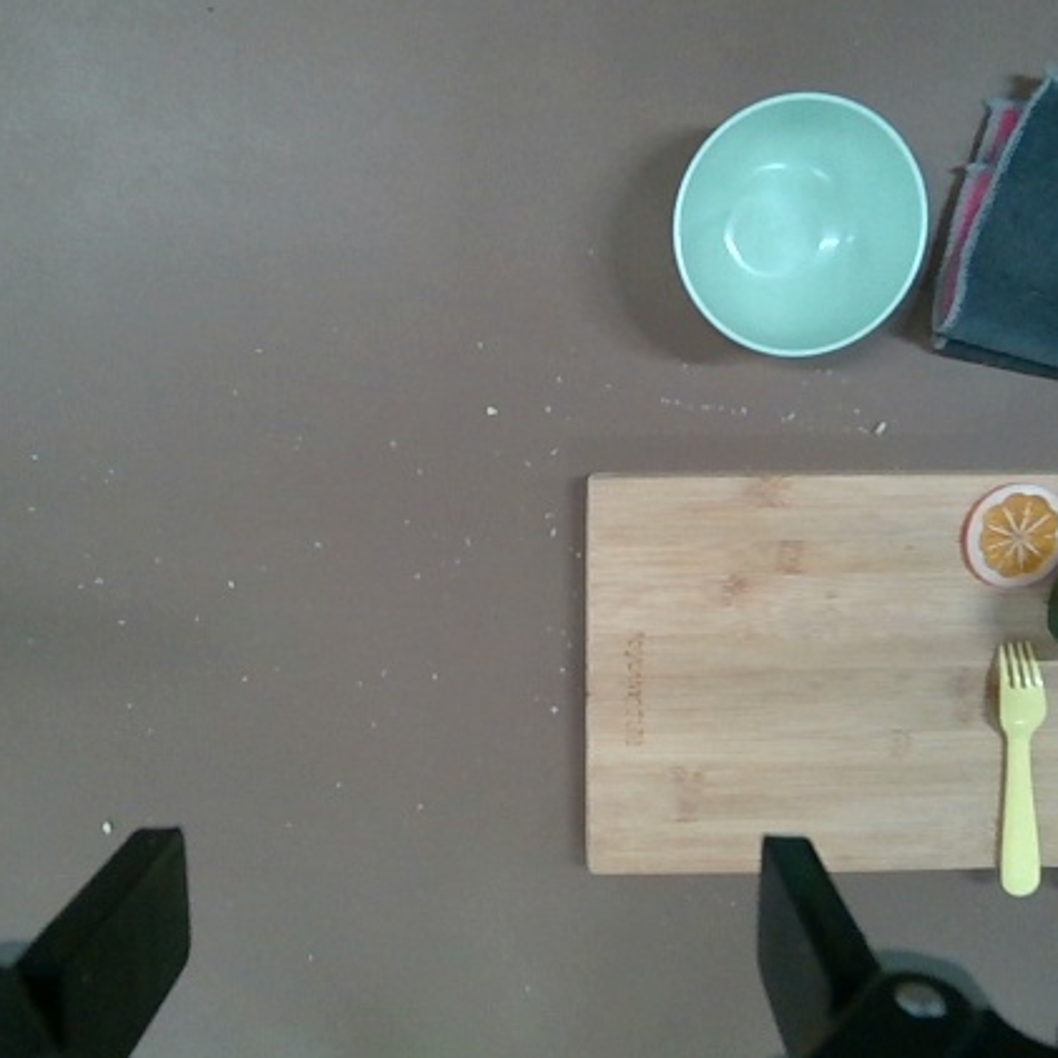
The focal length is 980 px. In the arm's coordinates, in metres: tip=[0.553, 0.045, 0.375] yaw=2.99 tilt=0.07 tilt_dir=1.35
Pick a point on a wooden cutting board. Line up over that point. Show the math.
Wooden cutting board: pixel (795, 632)
Spot straight below the gripper: (522, 484)
Error right in the image: about 0.150 m
Error up in the image: about -0.083 m
Image right, in the arm's axes = (cos(yaw), sin(yaw)) = (cos(2.99), sin(2.99)) = (-0.989, 0.151)
Image up, in the arm's axes = (-sin(yaw), cos(yaw)) = (-0.151, -0.989)
Move = error right * image right + error up * image up = 0.150 * (-0.989, 0.151) + (-0.083) * (-0.151, -0.989) = (-0.136, 0.105) m
New position = tip + move = (0.553, 0.045) + (-0.136, 0.105) = (0.417, 0.150) m
Distance to move = sqrt((-0.136)^2 + 0.105^2) = 0.172 m
Lined up to begin with (within 0.02 m)? 0.172 >= 0.02, so no
